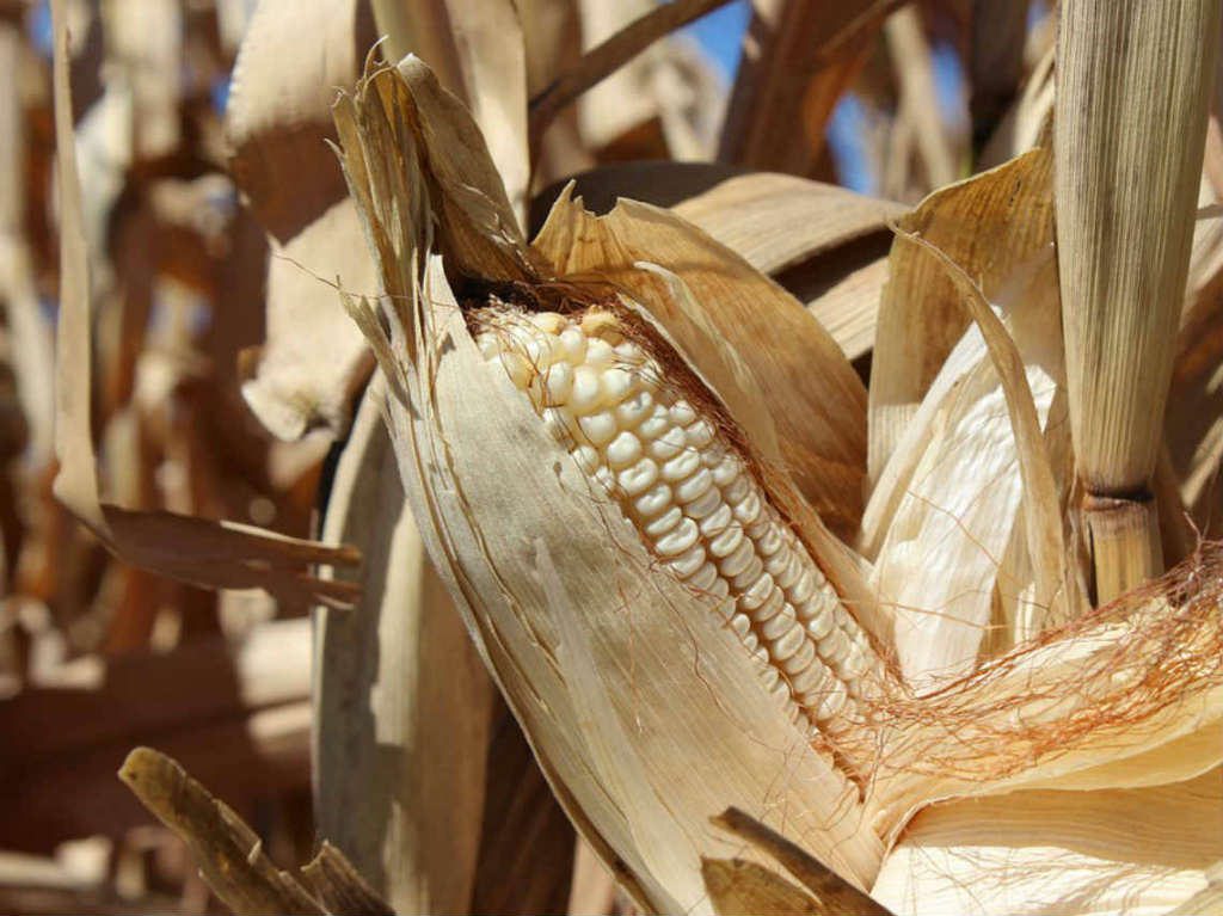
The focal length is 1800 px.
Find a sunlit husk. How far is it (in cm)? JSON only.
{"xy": [576, 582], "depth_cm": 45.9}
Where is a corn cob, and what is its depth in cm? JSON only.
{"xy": [688, 498], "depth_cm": 47.7}
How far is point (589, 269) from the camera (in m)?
0.506
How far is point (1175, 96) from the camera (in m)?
0.442
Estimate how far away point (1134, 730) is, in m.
0.463
